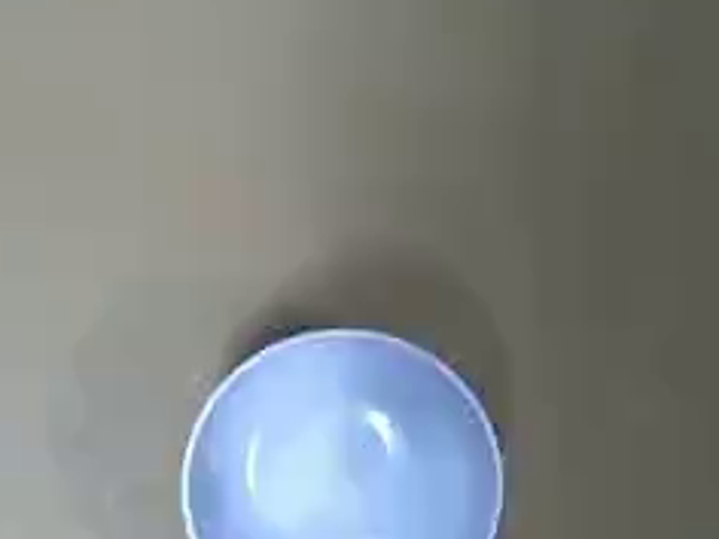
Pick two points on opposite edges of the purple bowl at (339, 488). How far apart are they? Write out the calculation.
Actual span ~ 13.8 cm
Opposite edges: (181, 487), (504, 487)
Apparent span = 504 - 181 = 323 px
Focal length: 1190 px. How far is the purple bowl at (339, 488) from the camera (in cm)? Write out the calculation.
Distance = focal length * actual span / apparent span = 1190 * 13.8 / 323 = 50.8 cm
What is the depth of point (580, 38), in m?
0.526
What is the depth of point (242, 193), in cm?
54.0
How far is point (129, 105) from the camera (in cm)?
53.8
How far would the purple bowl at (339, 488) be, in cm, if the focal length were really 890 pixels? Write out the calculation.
Distance = focal length * actual span / apparent span = 890 * 13.8 / 323 = 38.0 cm
